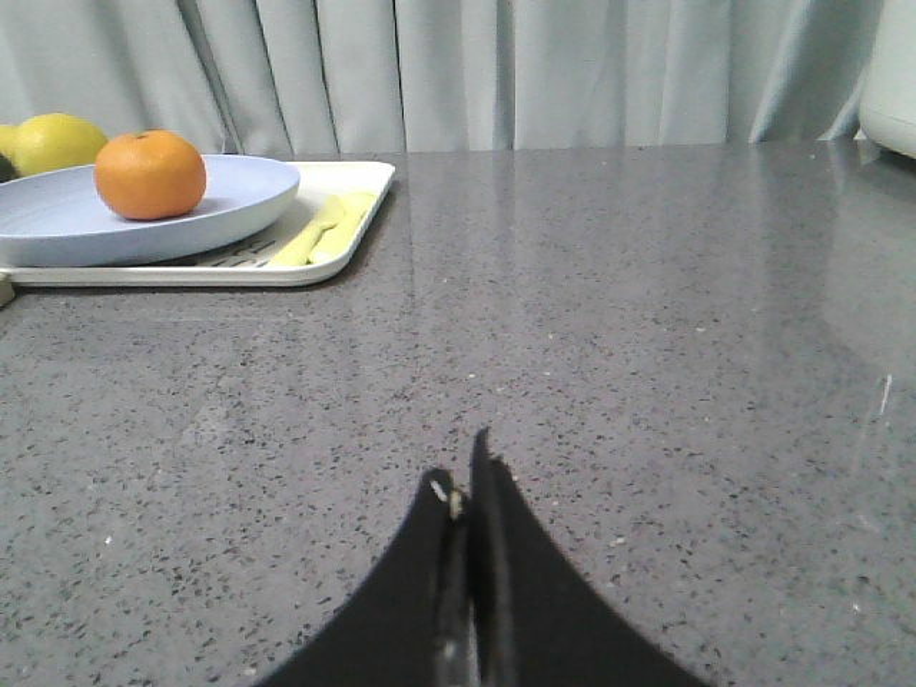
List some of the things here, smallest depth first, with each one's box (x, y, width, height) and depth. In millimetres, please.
- yellow knife: [308, 192, 68, 71]; 457 mm
- orange fruit: [94, 130, 112, 90]; 478 mm
- light blue plate: [0, 155, 299, 111]; 526 mm
- yellow fruit: [11, 113, 96, 63]; 567 mm

